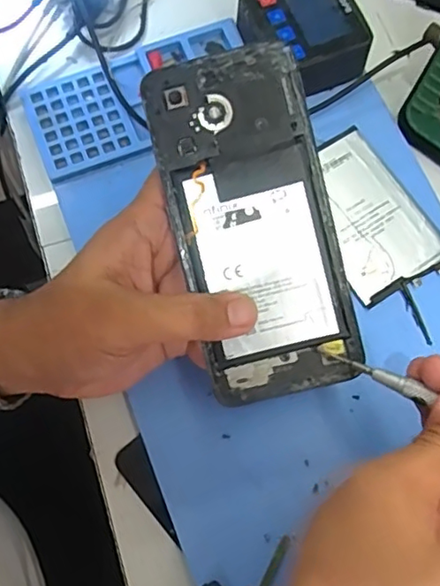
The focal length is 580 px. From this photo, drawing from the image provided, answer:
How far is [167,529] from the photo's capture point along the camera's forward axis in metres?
0.306

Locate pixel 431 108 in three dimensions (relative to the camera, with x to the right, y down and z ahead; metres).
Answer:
(0.125, -0.109, 0.350)

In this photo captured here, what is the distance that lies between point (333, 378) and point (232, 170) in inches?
4.50

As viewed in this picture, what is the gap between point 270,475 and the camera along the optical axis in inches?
12.19

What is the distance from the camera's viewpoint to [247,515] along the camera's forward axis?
11.93 inches

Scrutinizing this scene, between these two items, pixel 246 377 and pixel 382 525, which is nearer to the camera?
pixel 382 525

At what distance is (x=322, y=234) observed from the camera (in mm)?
287

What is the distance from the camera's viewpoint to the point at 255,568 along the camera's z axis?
293 mm

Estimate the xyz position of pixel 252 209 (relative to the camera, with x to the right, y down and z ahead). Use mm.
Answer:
(16, -41, 287)

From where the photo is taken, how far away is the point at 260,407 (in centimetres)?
32.0

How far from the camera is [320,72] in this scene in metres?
0.373

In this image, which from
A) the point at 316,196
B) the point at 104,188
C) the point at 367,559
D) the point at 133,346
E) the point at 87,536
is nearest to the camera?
the point at 367,559

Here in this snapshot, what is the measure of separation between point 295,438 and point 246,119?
17.0 centimetres

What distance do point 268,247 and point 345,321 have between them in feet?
0.172

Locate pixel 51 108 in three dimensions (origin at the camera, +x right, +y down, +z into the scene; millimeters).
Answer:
(-108, -118, 377)

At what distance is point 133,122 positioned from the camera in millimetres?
376

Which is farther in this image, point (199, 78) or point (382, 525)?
point (199, 78)

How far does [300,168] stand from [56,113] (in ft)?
0.588

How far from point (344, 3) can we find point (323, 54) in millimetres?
45

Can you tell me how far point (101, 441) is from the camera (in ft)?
1.046

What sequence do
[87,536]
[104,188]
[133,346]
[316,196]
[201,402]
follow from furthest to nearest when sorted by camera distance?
[87,536], [104,188], [201,402], [316,196], [133,346]

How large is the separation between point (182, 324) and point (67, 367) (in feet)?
0.198

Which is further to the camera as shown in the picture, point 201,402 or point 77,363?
point 201,402
